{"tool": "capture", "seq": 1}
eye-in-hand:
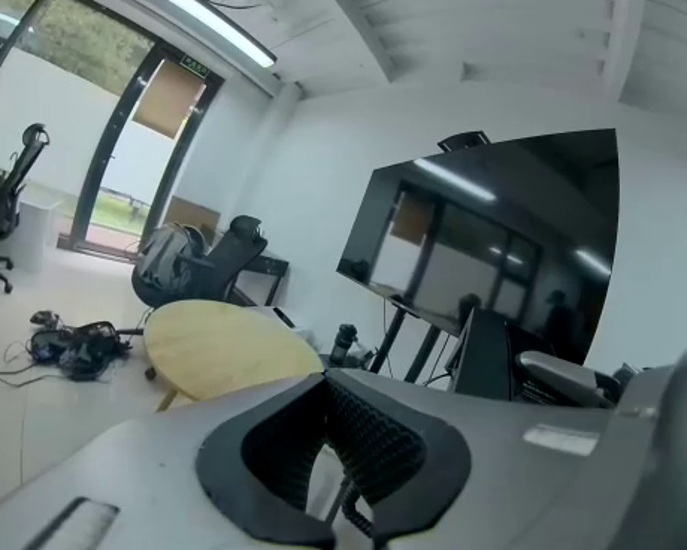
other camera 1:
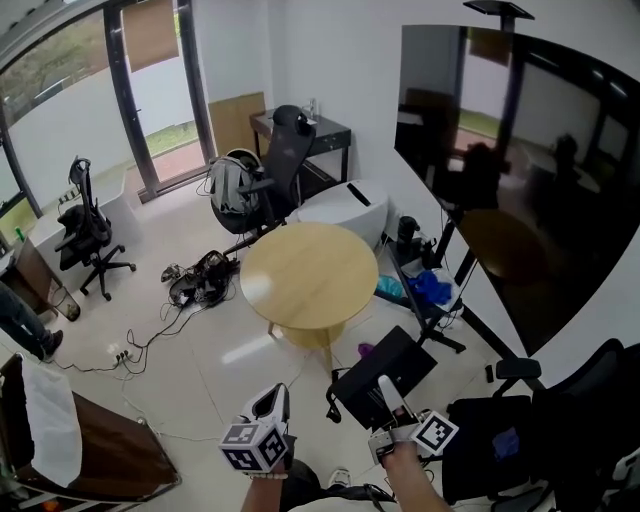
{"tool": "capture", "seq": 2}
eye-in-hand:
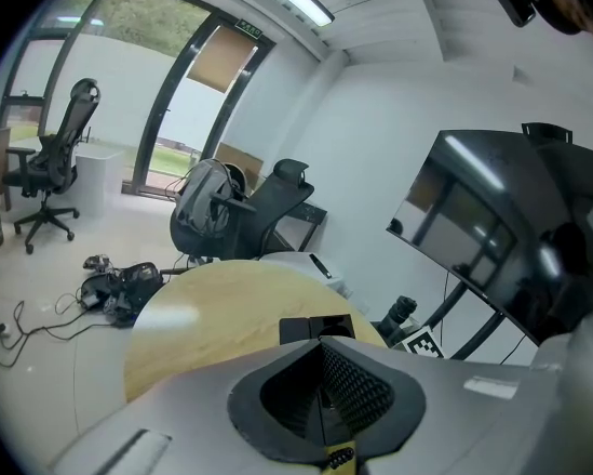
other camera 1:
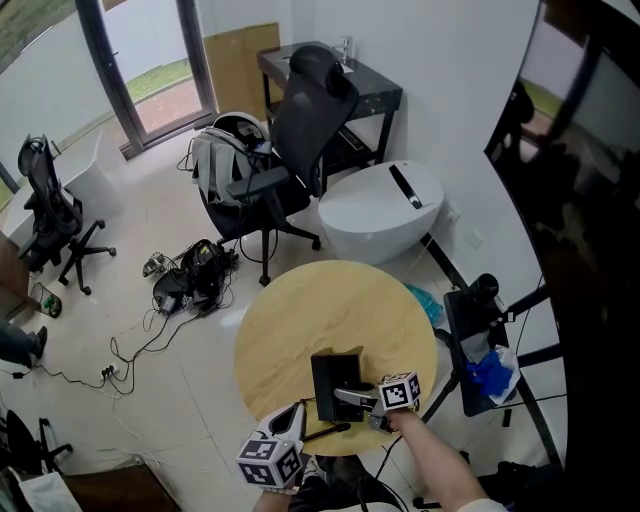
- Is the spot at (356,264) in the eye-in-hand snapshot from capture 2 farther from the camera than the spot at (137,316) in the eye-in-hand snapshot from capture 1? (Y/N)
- N.
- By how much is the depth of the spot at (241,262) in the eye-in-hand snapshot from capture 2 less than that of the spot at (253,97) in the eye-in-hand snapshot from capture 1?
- 5.2 ft.
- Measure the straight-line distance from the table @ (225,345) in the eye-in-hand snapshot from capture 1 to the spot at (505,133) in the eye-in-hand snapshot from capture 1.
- 5.8 ft.
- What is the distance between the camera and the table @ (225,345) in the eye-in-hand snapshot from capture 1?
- 2.0 ft.
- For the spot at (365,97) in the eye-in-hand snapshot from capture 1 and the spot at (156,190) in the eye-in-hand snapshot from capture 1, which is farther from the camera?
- The spot at (156,190) in the eye-in-hand snapshot from capture 1.
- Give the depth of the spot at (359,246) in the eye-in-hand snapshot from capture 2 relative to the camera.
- 3.7 ft.
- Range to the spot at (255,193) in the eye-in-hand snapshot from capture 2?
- 3.9 ft.
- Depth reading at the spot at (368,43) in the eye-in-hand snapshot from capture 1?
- 3.8 ft.
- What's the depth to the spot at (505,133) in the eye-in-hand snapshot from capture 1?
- 3.5 ft.
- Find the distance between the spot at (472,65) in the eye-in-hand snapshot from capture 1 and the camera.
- 3.8 ft.
